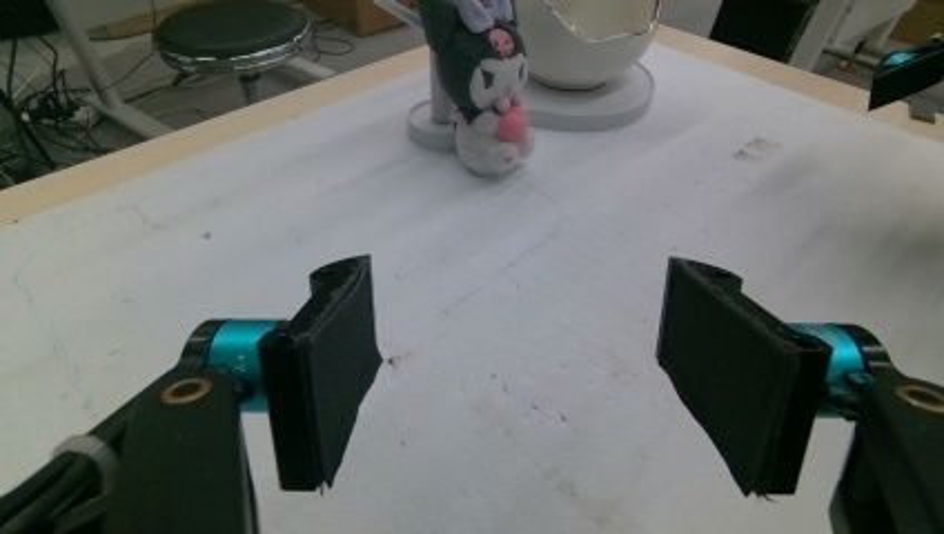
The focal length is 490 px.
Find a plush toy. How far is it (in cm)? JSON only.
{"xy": [479, 56], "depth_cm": 30.4}
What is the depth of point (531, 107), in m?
0.404
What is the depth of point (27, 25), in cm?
171.4
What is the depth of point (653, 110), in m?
0.441
